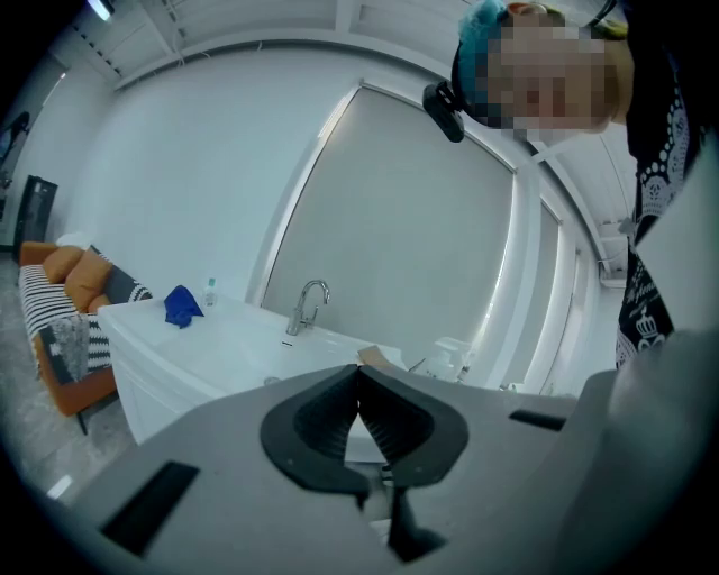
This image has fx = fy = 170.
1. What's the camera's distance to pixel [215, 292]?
around 606 mm
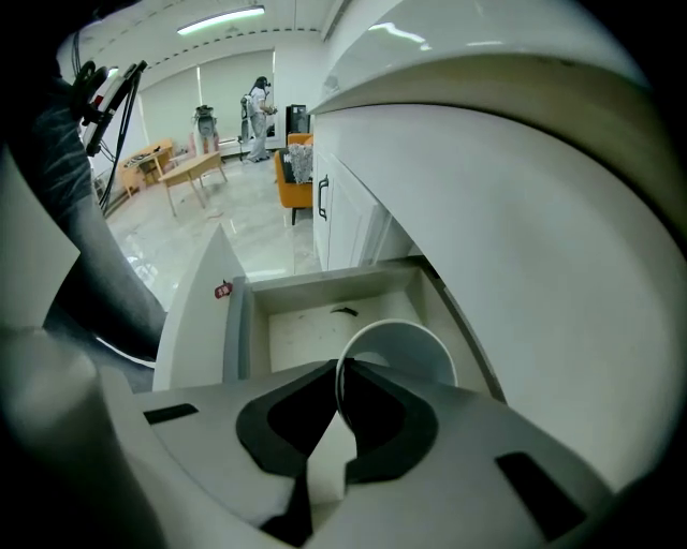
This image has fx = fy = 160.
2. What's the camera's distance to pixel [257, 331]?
around 156 mm
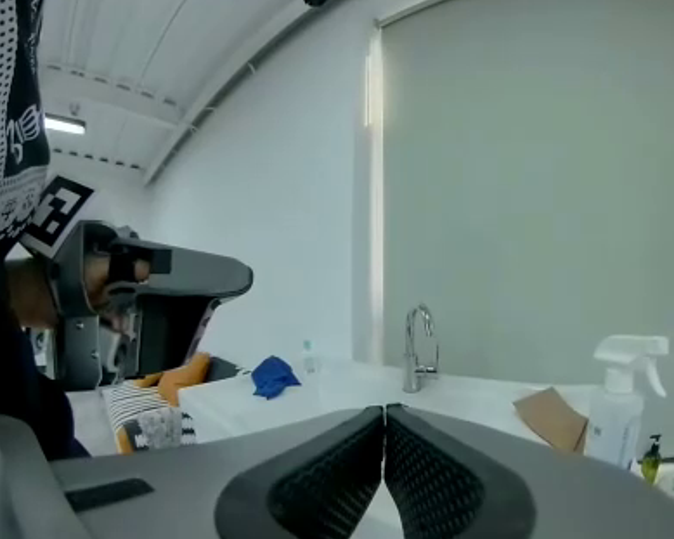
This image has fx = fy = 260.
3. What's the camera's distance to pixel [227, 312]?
around 1563 mm
